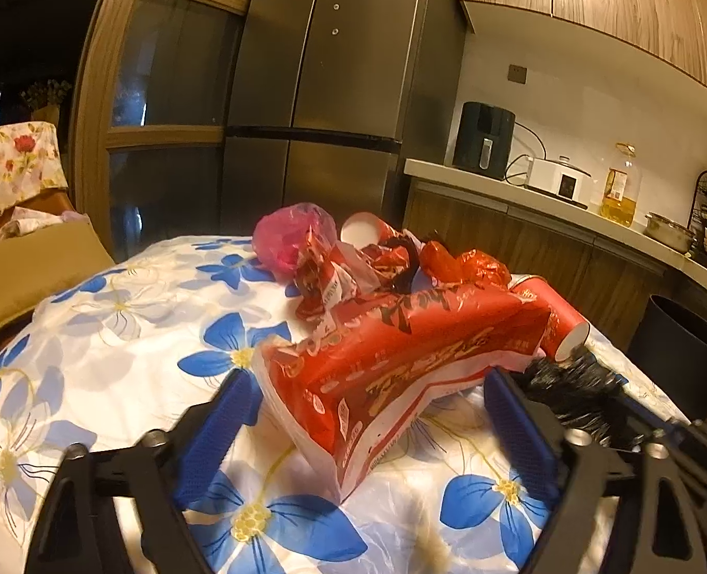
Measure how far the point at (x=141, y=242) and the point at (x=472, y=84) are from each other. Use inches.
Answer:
Approximately 62.0 inches
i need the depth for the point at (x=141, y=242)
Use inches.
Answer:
Approximately 39.8 inches
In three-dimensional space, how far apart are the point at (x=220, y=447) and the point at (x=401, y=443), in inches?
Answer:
Approximately 5.0 inches
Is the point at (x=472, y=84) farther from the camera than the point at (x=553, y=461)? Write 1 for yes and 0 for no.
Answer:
1
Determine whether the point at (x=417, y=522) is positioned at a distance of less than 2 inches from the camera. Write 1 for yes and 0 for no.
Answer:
0
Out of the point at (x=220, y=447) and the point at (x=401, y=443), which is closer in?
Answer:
The point at (x=220, y=447)
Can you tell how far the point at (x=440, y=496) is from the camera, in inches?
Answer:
Approximately 5.7 inches
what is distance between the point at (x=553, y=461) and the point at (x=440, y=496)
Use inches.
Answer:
Approximately 4.3 inches
